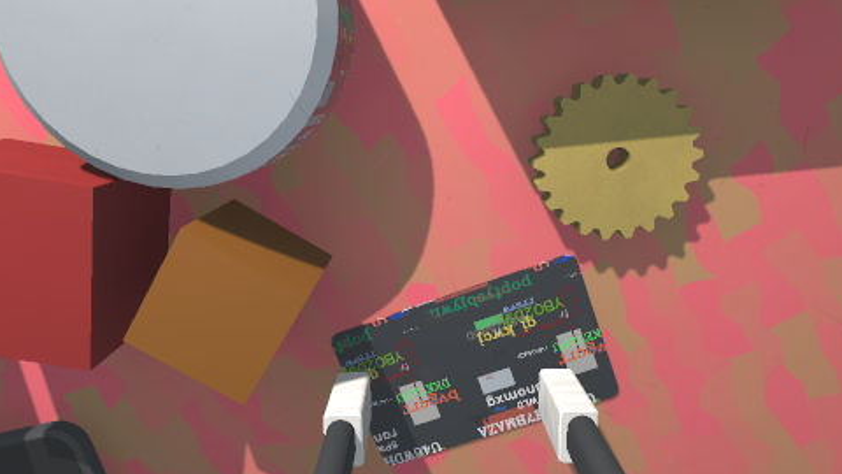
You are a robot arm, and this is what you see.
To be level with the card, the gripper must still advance 0.5 in.
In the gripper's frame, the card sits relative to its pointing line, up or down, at 0.2 in up.
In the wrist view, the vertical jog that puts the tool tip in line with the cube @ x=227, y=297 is 1.5 in up.
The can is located 5.1 in from the end effector's fingertips.
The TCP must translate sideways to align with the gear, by 2.0 in right.
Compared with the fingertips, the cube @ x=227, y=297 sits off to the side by 2.4 in left.
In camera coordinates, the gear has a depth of 5.9 in.
